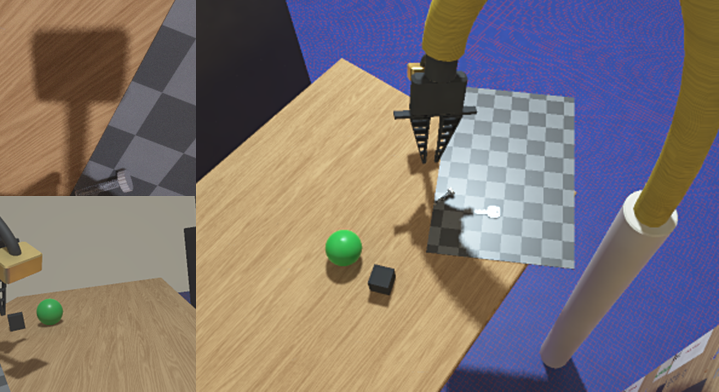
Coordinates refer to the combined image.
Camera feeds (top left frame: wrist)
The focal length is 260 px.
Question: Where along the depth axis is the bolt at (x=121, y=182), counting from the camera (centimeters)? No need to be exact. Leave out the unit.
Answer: 17

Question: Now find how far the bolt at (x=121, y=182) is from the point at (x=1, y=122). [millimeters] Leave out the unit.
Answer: 91

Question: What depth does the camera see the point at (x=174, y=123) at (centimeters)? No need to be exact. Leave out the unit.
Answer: 16

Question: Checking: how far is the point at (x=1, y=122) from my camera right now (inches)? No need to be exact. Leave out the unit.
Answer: 7

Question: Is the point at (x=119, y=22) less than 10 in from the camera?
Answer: yes

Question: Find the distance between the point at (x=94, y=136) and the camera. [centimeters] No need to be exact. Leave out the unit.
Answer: 17

